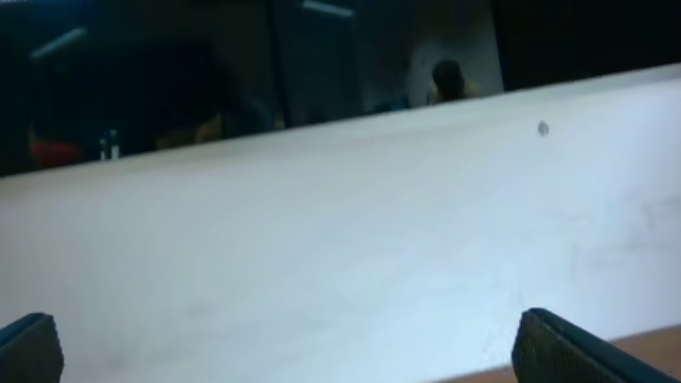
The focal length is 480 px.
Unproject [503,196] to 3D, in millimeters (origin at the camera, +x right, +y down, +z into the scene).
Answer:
(235, 7, 731)

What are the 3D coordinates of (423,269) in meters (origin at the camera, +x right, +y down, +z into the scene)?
(0.116, 0.110, 0.710)

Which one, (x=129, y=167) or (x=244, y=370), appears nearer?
(x=129, y=167)

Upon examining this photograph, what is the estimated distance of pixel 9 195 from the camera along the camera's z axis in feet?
1.888

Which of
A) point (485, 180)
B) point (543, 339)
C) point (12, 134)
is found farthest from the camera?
point (485, 180)

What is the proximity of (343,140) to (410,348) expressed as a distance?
1.024ft

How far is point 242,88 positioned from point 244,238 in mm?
202

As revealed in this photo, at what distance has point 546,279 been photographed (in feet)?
2.479

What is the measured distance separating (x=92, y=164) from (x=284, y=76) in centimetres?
27.7

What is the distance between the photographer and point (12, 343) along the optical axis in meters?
0.076

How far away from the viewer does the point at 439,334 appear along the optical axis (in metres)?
0.723

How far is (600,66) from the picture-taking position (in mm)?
749

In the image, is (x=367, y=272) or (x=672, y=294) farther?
(x=672, y=294)

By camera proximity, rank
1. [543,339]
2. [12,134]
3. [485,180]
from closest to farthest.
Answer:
1. [543,339]
2. [12,134]
3. [485,180]

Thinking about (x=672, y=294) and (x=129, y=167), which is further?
(x=672, y=294)

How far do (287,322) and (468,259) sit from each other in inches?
10.86

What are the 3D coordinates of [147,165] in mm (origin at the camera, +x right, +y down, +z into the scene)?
(-254, -34, 612)

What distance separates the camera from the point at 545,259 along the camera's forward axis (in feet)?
2.469

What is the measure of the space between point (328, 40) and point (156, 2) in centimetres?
23.3

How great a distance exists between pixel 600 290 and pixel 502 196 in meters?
0.216

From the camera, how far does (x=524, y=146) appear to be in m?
0.732

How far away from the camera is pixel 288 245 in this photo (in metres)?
0.664

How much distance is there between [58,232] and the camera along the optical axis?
593mm
